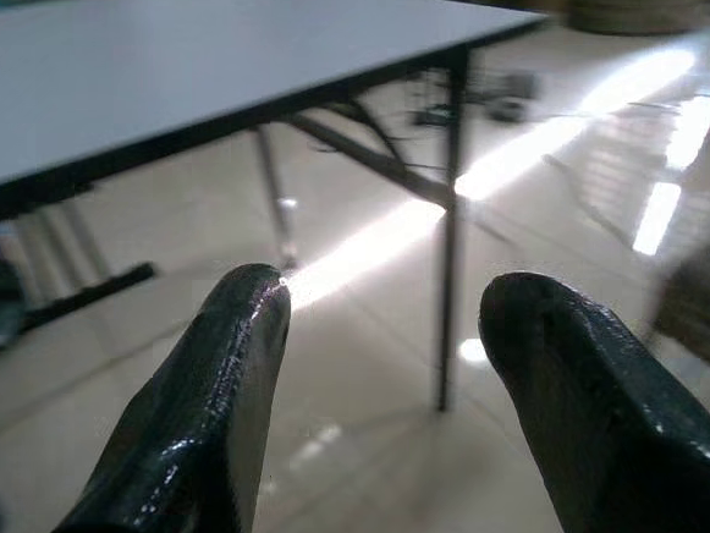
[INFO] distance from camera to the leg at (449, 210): 696 millimetres
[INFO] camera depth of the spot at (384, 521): 808 millimetres
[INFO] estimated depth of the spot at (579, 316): 78 millimetres
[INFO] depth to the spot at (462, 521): 799 millimetres
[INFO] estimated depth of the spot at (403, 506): 821 millimetres
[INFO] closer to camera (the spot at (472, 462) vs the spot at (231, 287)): The spot at (231, 287)
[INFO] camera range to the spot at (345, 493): 841 millimetres
